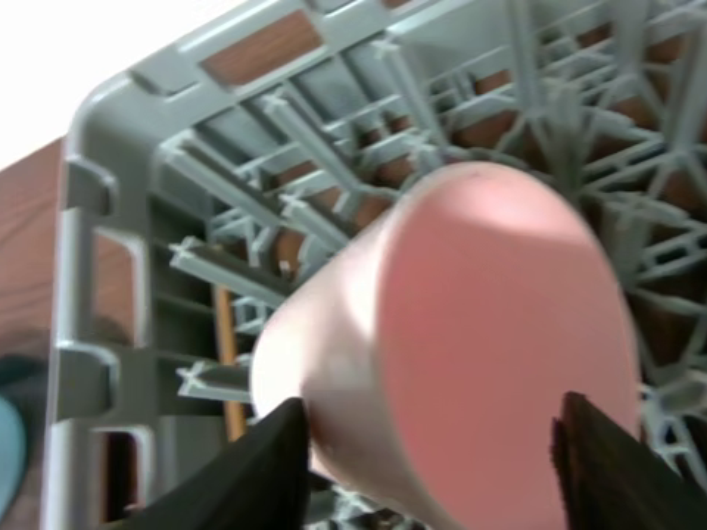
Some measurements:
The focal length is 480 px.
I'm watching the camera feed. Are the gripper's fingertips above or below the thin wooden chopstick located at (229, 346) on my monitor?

Below.

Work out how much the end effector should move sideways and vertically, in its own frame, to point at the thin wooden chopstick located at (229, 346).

Left: 10.7 centimeters, down: 7.7 centimeters.

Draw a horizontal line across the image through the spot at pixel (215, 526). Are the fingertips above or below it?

Above.

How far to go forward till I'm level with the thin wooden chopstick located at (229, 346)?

Approximately 14.3 centimeters.

